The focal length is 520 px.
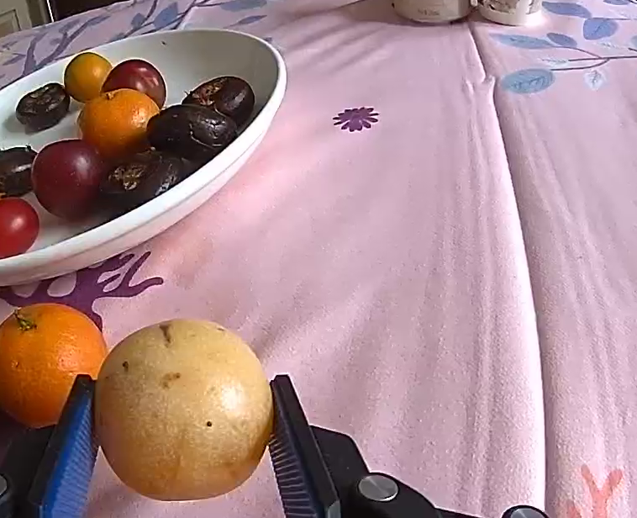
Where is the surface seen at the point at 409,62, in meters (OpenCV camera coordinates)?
(0.066, -0.128, 0.326)

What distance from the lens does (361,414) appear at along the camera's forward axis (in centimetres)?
16.0

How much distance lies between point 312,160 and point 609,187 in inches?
5.88

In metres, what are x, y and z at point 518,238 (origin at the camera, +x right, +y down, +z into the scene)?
(0.084, -0.008, 0.203)

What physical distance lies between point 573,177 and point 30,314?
23.5 cm

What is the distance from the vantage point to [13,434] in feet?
0.530

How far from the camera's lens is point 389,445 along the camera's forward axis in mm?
151

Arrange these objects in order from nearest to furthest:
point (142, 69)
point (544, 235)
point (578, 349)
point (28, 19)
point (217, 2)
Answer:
1. point (578, 349)
2. point (544, 235)
3. point (142, 69)
4. point (217, 2)
5. point (28, 19)

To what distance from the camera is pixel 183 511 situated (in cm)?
14.1

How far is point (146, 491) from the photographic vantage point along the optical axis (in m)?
0.099

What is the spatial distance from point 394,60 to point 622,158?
0.167 meters

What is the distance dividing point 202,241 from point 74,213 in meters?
0.065

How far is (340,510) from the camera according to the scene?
0.076 metres

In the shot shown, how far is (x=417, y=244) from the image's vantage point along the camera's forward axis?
0.689 ft

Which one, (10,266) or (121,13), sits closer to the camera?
(10,266)

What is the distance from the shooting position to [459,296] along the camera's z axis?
0.617 ft

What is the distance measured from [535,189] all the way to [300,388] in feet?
0.457

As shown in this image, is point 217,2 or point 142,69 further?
point 217,2

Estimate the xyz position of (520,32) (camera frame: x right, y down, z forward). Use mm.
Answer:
(160, -163, 342)

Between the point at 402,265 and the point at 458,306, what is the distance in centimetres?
3.0

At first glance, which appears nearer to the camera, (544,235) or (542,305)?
(542,305)

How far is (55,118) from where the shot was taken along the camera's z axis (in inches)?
12.63

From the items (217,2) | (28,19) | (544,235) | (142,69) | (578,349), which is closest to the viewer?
(578,349)
